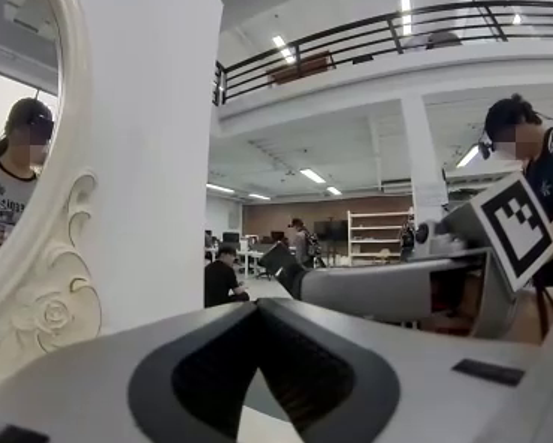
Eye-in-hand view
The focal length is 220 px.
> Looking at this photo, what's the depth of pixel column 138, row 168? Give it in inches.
16.4 in.
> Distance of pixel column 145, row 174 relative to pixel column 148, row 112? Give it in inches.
5.9 in.
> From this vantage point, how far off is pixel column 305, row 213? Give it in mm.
5214 mm.
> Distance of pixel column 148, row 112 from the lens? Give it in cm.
43.0 cm.
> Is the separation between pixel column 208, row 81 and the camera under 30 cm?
No.
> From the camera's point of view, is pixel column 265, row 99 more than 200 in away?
No.
